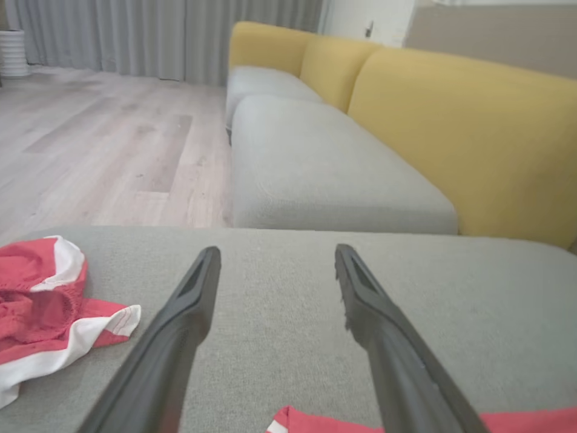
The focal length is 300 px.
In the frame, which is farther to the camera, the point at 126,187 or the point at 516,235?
the point at 126,187

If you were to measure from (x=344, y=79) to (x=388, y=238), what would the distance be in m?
1.406

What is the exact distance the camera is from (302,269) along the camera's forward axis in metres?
0.405

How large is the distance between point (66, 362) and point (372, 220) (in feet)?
2.066

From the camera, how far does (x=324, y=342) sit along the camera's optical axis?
306mm

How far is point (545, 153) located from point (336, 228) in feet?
1.599

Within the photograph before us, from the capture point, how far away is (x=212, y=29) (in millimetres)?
3229

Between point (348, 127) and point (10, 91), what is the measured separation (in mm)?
2561

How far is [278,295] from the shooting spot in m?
0.352

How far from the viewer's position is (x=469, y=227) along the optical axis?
2.667 feet

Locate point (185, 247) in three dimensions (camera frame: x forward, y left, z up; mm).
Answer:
(412, 146, -45)

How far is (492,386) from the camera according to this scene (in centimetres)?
29.5

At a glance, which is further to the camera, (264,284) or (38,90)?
(38,90)

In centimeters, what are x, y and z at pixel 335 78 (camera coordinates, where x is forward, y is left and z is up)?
(181.2, -27.8, 82.8)

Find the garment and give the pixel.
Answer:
(524, 419)

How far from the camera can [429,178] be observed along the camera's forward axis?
972mm

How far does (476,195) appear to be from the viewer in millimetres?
801

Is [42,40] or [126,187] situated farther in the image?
[42,40]
